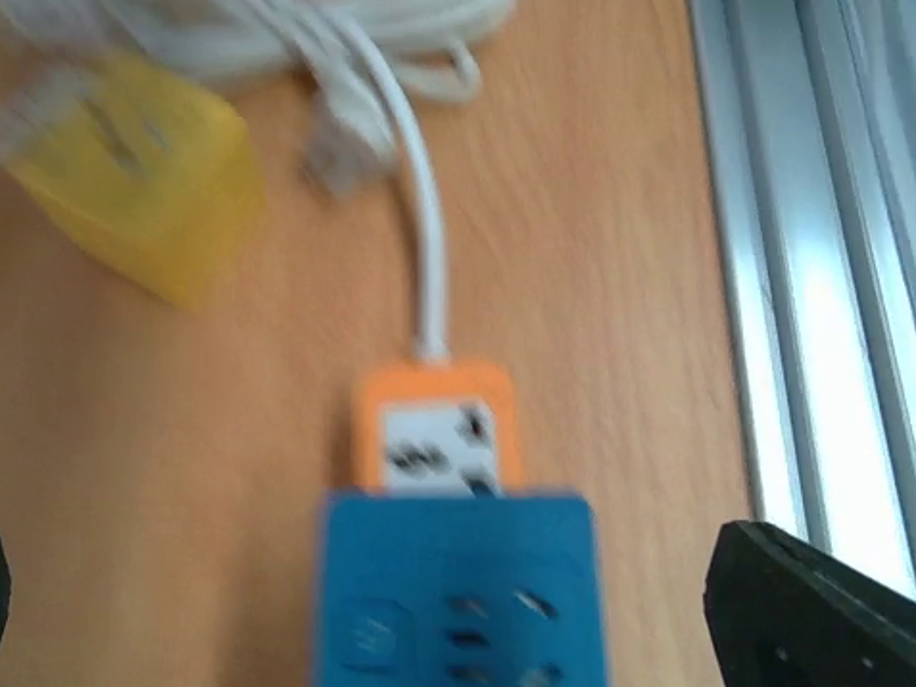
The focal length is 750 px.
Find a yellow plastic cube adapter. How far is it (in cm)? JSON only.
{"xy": [146, 171], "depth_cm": 24.8}
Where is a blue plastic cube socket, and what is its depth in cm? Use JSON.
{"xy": [461, 636], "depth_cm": 15.0}
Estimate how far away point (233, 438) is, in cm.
26.8
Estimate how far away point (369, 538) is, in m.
0.16
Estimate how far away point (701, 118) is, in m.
0.30
